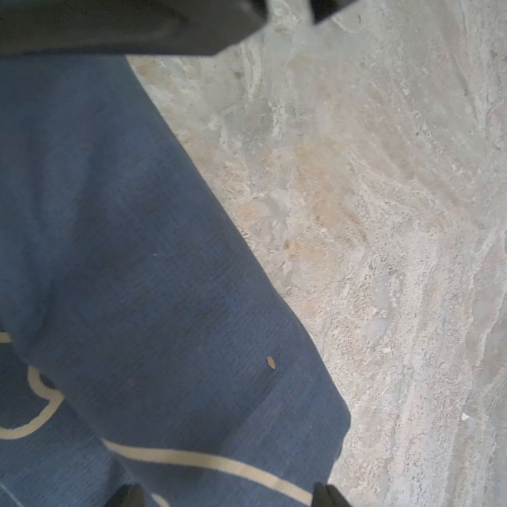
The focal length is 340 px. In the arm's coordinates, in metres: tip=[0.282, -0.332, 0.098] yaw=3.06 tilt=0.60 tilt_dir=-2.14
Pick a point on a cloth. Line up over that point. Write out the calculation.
Cloth: at (30, 151)
Spot straight below the gripper: (187, 411)
Error right in the image: about -0.062 m
Error up in the image: about 0.099 m
Image right, in the arm's axes = (cos(yaw), sin(yaw)) = (cos(3.06), sin(3.06)) = (-0.997, 0.082)
Image up, in the arm's axes = (-sin(yaw), cos(yaw)) = (-0.082, -0.997)
Move = error right * image right + error up * image up = -0.062 * (-0.997, 0.082) + 0.099 * (-0.082, -0.997) = (0.054, -0.104) m
Goal = tip + move = (0.282, -0.332) + (0.054, -0.104) = (0.336, -0.436) m
Length of the move = sqrt(0.054^2 + (-0.104)^2) = 0.117 m
Lined up to begin with (within 0.02 m)? 0.117 >= 0.02, so no
